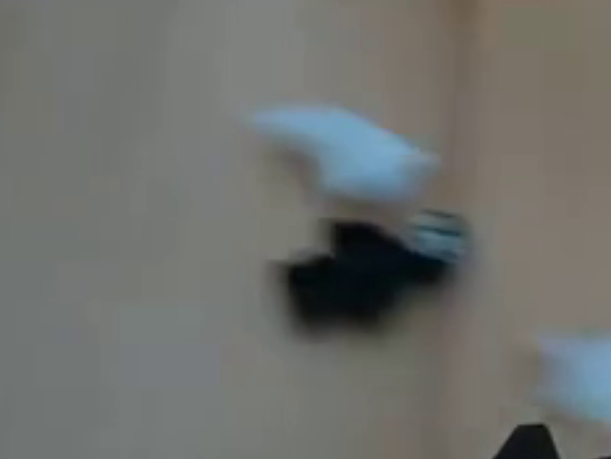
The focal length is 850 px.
Does point (397, 174) fall at a range of less than 30 centimetres from the camera? Return a boolean.
Answer:
True
how far away is point (221, 439) from the camera in this shot
Report lengths in centimeters.
Answer:
That's 14.9 centimetres.
How do point (66, 43) and point (342, 276) compare, which is closer to the camera?
Answer:
Point (342, 276), by the look of it.
